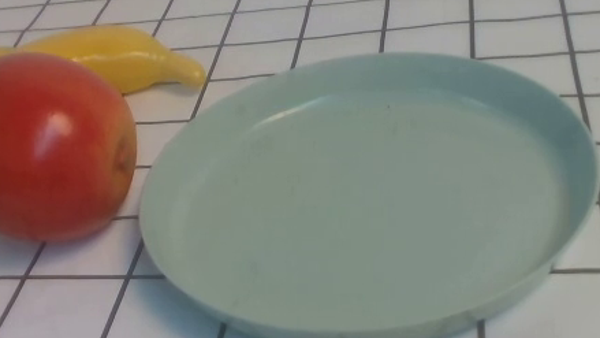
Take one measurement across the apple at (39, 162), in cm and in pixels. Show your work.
True size ≈ 7.9 cm
Edges: (39, 54), (39, 240)
Size in the image = 240 - 54 = 186 px
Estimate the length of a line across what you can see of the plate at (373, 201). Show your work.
True size ≈ 18.9 cm
Edges: (141, 225), (597, 177)
Size in the image = sqrt((597 - 141)^2 + (225 - 177)^2) = 459 px
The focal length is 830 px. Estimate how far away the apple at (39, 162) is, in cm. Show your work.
Depth = focal length * true size / size in the image = 830 * 7.9 / 186 = 35.3 cm
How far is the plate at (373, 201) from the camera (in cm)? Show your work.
Depth = focal length * true size / size in the image = 830 * 18.9 / 459 = 34.2 cm
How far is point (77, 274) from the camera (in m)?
0.371
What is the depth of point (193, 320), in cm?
33.4
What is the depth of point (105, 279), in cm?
36.3
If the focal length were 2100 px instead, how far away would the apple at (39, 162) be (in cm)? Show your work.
Depth = focal length * true size / size in the image = 2100 * 7.9 / 186 = 89.2 cm
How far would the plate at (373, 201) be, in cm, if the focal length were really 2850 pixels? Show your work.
Depth = focal length * true size / size in the image = 2850 * 18.9 / 459 = 117.4 cm
